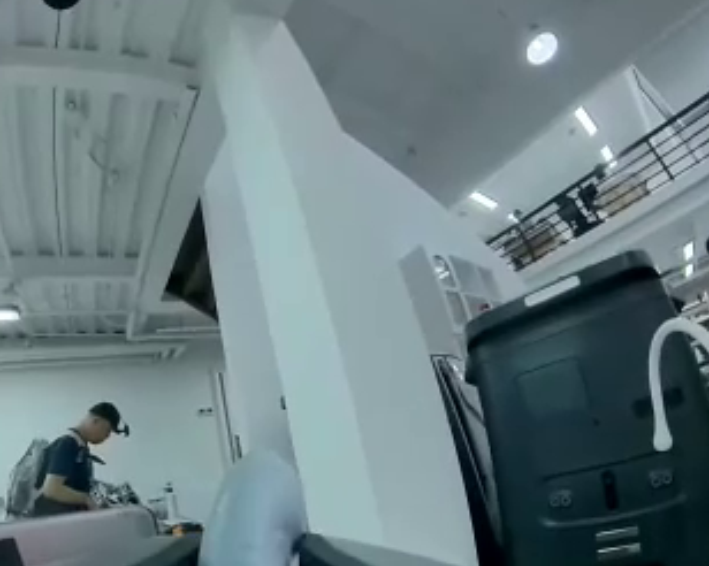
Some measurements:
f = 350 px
If I'm looking through this camera, how far away is the surface at 192,274? Answer in a sentence.
Answer: The camera sees the surface at 192,274 at a depth of 2.75 meters.
Say whether the surface at 54,307 sits closer to the lens than the surface at 489,231 does.
Answer: Yes.
How far from the camera would you say the surface at 148,215 is? Answer in a sentence.
Answer: The distance between the lens and the surface at 148,215 is 2.12 meters.
If I'm looking through this camera, how far away is the surface at 249,93? Answer in a sentence.
Answer: The depth of the surface at 249,93 is 0.91 meters.
